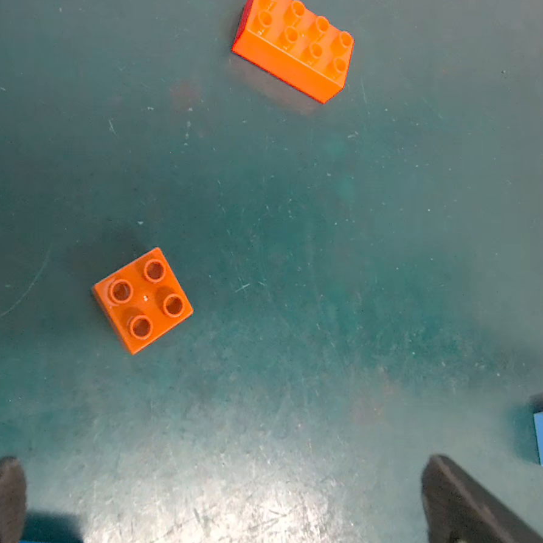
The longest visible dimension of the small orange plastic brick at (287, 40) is 2.5 in.
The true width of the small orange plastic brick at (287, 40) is 1.5 in.
